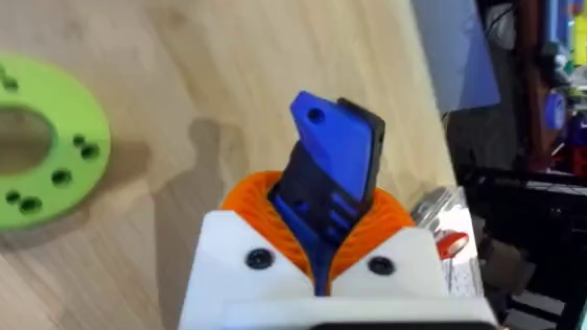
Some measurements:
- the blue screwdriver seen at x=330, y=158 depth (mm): 158
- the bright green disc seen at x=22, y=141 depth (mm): 211
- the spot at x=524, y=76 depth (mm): 1147
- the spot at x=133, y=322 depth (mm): 260
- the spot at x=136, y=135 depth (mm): 252
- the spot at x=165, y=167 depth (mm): 266
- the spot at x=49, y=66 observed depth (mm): 203
